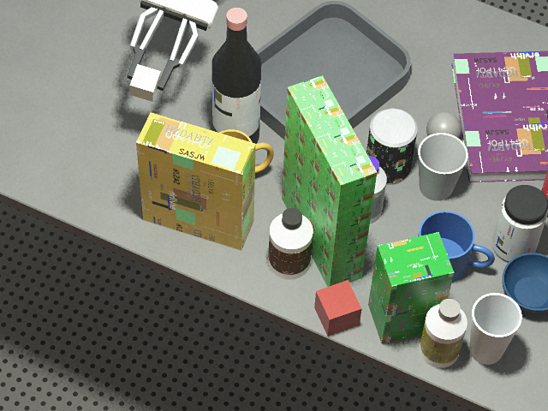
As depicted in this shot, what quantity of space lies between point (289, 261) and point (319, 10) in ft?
1.675

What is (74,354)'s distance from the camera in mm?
2924

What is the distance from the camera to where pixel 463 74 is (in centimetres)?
251.8

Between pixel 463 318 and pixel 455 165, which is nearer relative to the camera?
pixel 463 318

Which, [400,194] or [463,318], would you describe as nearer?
[463,318]

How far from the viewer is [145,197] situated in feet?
7.619

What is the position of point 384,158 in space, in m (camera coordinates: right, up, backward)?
(0.173, 0.073, -2.370)

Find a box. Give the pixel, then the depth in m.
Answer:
[408,285], 2.140 m

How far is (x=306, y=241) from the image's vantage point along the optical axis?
2.259 m

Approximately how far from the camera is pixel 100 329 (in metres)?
2.955

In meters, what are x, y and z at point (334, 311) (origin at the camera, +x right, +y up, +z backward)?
(0.089, -0.156, -2.244)

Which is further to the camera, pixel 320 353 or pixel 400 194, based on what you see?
pixel 320 353

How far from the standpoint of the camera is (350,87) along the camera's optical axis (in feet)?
8.295

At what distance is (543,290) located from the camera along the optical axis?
2327 millimetres

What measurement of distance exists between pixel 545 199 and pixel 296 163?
1.237 feet

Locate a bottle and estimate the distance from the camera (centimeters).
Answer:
(290, 244), 225.2 centimeters

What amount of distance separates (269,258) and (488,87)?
48.8cm

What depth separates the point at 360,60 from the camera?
256.0 cm

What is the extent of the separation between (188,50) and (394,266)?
48.8 centimetres
